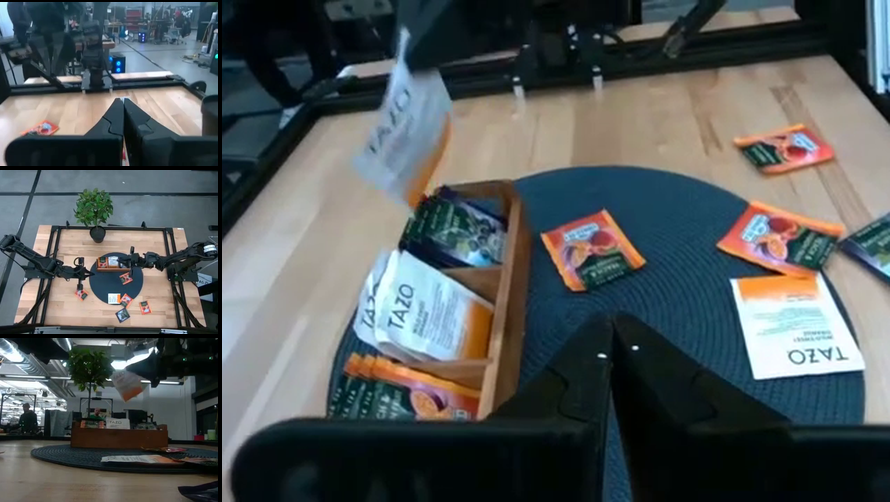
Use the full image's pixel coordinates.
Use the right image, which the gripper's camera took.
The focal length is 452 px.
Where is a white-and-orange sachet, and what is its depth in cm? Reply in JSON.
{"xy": [791, 324], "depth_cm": 30.9}
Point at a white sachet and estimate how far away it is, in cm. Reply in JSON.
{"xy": [420, 314], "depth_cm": 29.3}
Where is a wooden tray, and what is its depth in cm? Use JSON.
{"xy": [505, 301], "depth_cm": 30.6}
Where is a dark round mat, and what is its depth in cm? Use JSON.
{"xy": [677, 301], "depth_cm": 34.0}
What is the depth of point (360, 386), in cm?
25.2
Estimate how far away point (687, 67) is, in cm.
58.1
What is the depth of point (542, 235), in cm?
40.7
